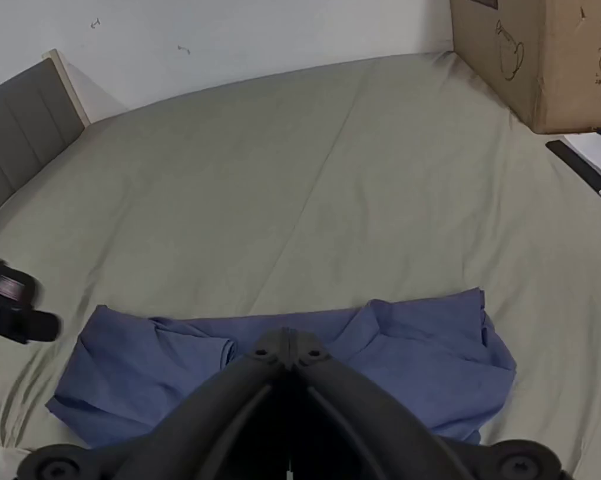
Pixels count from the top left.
**Question:** depth from camera for the spot at pixel 220,239
Answer in inches. Tell me briefly.
**Answer:** 18 inches.

**Question:** What's the straight distance from the blue shirt at 174,362 over to the spot at pixel 441,25 in inches? Tell me briefly.
**Answer:** Approximately 45 inches.

**Question:** Give me the range from the camera to the blue shirt at 174,362. Answer in inches. Answer in a sentence.
**Answer:** It's about 13 inches away.

